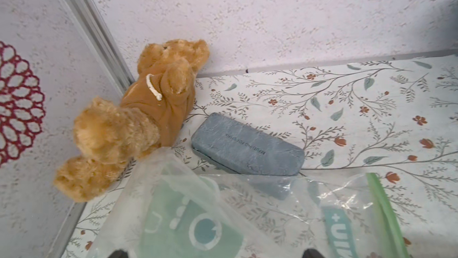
* **the grey case width (real):** 67 mm.
* **length (the grey case):** 161 mm.
* **the grey case z distance from camera:** 322 mm.
